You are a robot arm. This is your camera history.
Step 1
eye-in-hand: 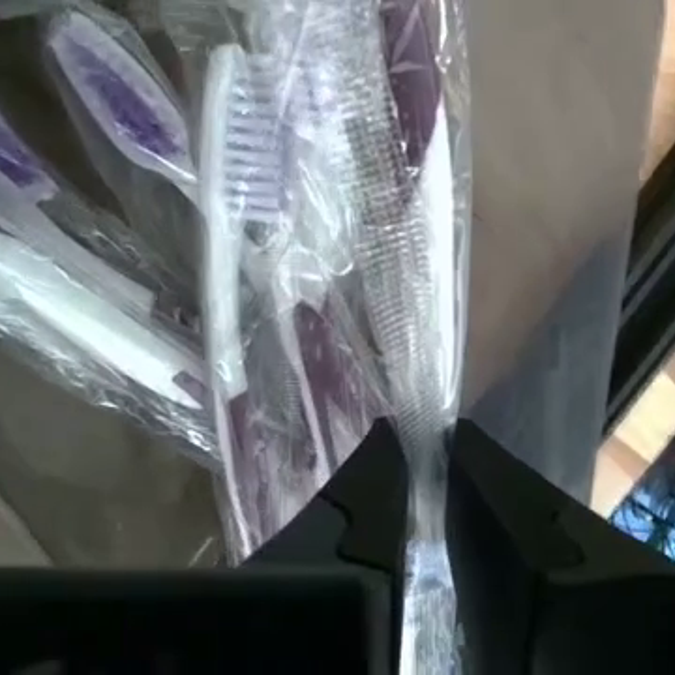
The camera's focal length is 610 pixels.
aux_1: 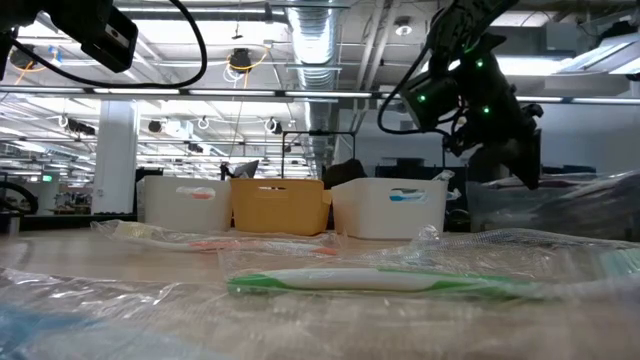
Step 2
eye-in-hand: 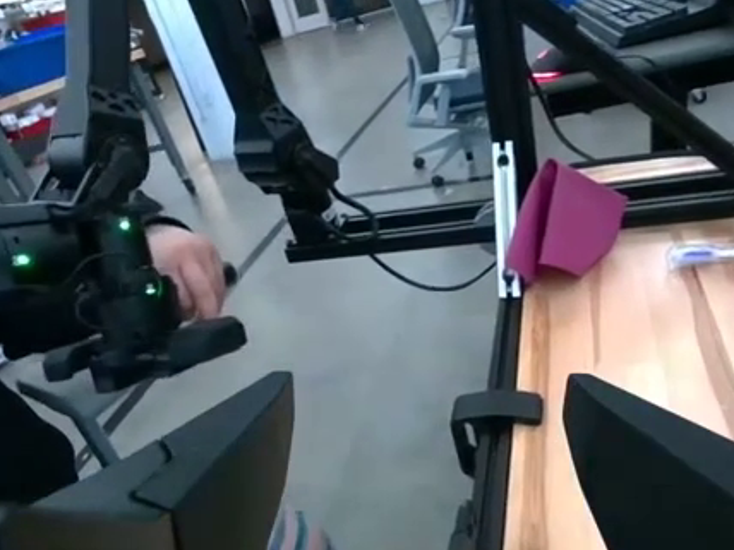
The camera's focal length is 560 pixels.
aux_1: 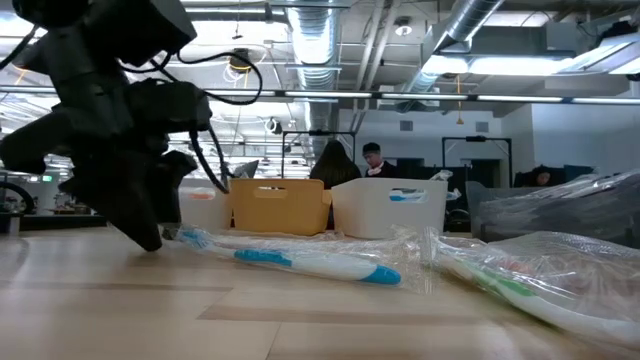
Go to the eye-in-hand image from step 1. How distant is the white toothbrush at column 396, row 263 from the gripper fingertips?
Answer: Around 3.2 centimeters.
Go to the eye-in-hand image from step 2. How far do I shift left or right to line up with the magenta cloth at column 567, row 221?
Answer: Right by 15.5 centimeters.
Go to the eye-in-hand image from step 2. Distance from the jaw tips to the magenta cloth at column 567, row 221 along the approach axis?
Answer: Around 38.7 centimeters.
